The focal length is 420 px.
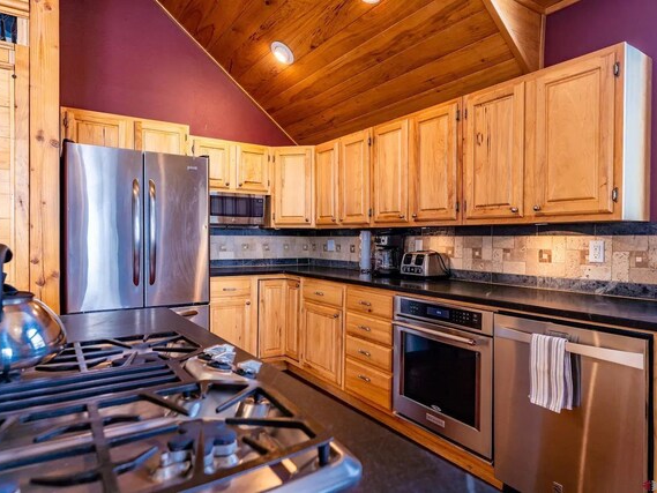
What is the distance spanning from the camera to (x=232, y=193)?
13.2 feet

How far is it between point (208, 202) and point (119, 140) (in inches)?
37.3

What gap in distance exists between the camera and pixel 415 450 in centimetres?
57

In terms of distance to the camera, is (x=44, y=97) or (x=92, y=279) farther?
(x=92, y=279)

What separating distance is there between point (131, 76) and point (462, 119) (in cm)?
293

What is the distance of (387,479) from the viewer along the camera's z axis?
51 cm

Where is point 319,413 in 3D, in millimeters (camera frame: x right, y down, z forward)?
(-15, 271, 686)

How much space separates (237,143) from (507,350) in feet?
9.86

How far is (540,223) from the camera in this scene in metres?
2.32

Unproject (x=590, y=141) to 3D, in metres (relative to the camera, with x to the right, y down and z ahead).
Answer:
(1.28, -0.51, 2.05)

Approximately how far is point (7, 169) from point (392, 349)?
241cm

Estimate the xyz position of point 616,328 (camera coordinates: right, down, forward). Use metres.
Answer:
(1.14, 0.32, 1.66)

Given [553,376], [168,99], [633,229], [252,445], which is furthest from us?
[168,99]

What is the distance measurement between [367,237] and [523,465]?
2.12 metres

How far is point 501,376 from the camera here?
2083 mm

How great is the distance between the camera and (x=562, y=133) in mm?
2151

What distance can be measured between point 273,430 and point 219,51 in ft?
13.5

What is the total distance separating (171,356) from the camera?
1.00m

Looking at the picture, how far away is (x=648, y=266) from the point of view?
2.09 meters

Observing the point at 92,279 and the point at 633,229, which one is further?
the point at 92,279

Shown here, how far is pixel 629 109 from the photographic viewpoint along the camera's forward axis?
197 centimetres

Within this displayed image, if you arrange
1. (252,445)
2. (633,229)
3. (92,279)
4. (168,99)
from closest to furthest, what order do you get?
(252,445)
(633,229)
(92,279)
(168,99)

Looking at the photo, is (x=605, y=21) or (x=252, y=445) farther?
(x=605, y=21)
